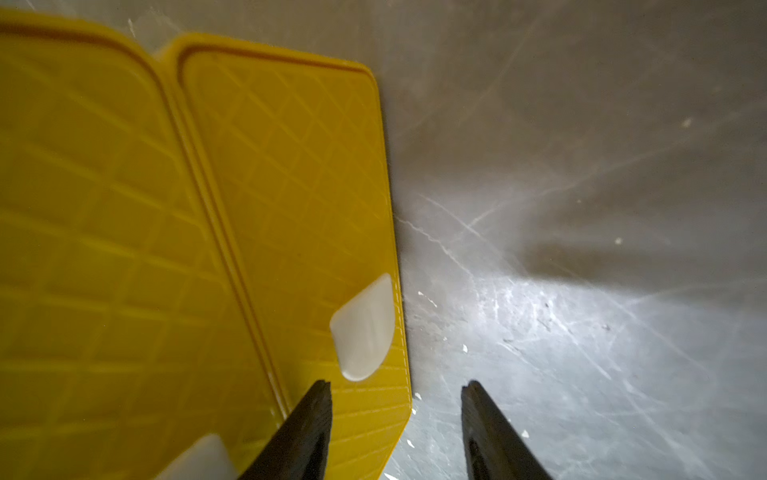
Exercise: find the lateral displacement from the fingertips to the white handle at pixel column 364, row 328. In cm, please. Reply in plain English.
Answer: To be in line with the white handle at pixel column 364, row 328, the fingertips should slide 1.2 cm to the left.
What advance is still needed to bring the fingertips level with the white handle at pixel column 364, row 328? In cm, please. Reply in plain English.
Answer: The along-axis distance from the fingertips to the white handle at pixel column 364, row 328 works out to 2.7 cm.
Give the up/down error between the gripper's forward axis and the white handle at pixel column 364, row 328, measured in the wrist camera view. In cm, please. Reply in plain English.
Answer: The end-effector-frame vertical offset from the gripper line to the white handle at pixel column 364, row 328 comes out to 0.3 cm up.
